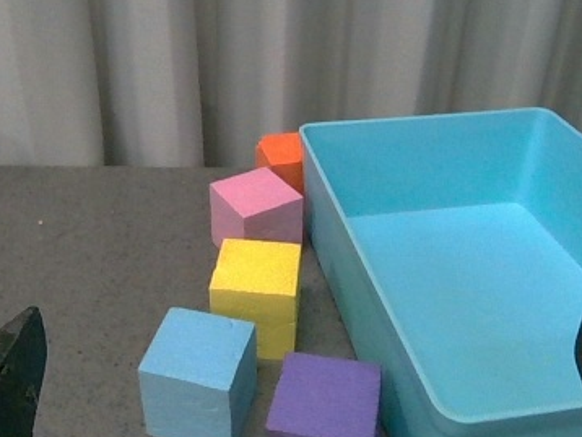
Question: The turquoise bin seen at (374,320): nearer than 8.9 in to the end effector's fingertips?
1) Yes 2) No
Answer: 2) No

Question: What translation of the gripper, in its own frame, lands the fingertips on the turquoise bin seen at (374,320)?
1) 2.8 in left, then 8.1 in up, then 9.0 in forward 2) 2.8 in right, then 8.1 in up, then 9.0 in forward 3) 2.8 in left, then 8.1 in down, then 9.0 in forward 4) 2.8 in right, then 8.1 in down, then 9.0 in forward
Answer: 4) 2.8 in right, then 8.1 in down, then 9.0 in forward

